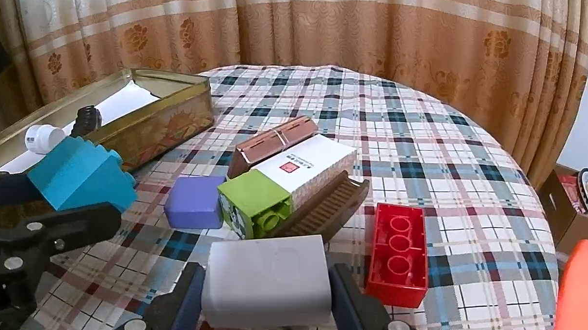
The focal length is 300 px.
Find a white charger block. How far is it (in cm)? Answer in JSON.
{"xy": [266, 280], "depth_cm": 11.3}
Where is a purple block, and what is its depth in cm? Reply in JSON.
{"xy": [196, 203], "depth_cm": 19.7}
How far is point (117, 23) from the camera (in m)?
0.645
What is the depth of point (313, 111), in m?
0.344
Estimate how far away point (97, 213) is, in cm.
12.1
